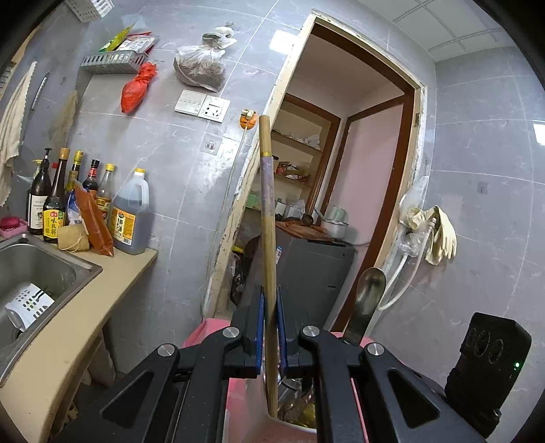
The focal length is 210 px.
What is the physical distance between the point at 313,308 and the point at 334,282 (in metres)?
0.220

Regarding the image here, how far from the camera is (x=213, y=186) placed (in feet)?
2.097

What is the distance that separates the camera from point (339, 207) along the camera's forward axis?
1.687 m

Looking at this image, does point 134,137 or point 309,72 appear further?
point 309,72

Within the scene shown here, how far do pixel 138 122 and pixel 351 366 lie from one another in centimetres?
78.4

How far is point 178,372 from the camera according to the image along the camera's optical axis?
2.42 inches

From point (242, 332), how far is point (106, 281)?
0.456 metres

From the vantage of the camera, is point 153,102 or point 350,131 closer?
point 153,102

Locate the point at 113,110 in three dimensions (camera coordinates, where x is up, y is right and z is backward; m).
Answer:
(0.448, -0.549, -0.480)

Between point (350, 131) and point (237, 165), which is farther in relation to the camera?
point (350, 131)

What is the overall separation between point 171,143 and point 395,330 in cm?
121.0

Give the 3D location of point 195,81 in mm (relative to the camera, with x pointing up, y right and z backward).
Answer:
(482, -228, -485)

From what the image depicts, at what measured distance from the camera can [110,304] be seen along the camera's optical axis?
30.6 cm

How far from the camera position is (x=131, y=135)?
0.527 m

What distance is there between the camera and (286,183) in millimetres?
2089

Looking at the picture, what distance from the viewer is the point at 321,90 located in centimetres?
175.6

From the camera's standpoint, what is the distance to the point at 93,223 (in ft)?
1.285

